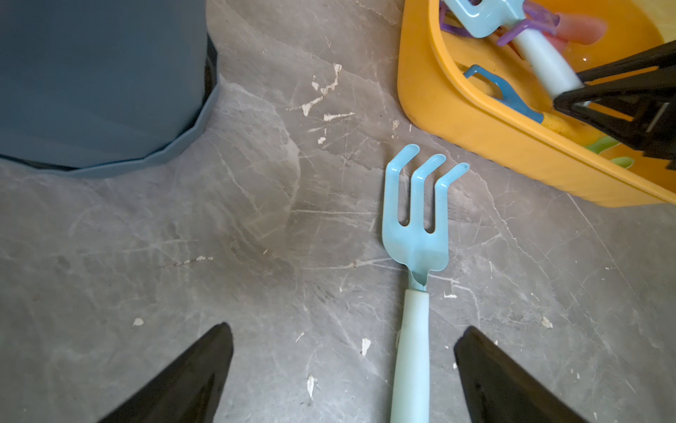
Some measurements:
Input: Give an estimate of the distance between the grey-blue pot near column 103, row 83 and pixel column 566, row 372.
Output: Roughly 37.9 cm in a straight line.
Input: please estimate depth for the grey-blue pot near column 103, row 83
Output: Approximately 7.4 cm.
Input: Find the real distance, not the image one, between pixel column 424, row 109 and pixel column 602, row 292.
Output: Looks like 29.8 cm.
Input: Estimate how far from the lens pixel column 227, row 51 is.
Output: Its depth is about 17.8 cm.
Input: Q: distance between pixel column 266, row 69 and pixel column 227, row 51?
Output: My estimate is 2.9 cm.
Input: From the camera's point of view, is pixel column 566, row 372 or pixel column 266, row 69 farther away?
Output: Pixel column 566, row 372 is deeper.
